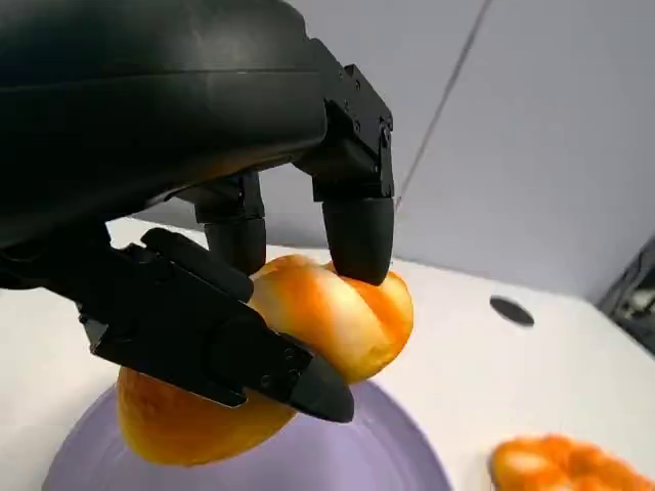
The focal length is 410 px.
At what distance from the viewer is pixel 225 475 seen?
199 mm

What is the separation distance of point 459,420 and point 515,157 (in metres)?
0.243

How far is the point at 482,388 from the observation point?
312 millimetres

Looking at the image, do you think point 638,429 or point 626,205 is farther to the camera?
point 626,205

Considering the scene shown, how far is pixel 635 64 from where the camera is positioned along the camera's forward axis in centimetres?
33.9

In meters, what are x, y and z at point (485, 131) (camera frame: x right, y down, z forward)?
(0.136, -0.103, 0.357)

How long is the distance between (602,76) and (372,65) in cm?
20.2

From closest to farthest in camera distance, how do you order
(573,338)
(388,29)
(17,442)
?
(17,442), (388,29), (573,338)

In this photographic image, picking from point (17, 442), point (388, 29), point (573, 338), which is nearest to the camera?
point (17, 442)

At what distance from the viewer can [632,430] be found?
315 mm

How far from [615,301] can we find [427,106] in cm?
37.1

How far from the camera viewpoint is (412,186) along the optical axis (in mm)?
382

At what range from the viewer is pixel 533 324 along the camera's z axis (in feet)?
1.354

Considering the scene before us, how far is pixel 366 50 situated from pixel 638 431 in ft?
1.204

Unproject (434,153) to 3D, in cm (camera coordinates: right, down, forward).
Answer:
(9.2, -8.5, 36.5)

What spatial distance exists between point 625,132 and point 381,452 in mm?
365

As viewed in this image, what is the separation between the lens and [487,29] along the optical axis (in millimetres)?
307

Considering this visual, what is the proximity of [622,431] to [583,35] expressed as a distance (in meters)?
0.316

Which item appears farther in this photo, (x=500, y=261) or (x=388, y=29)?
(x=500, y=261)

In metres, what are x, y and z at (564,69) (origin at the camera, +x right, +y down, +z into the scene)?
(0.193, -0.149, 0.333)

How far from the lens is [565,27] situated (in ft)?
1.027

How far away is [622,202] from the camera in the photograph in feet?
1.372
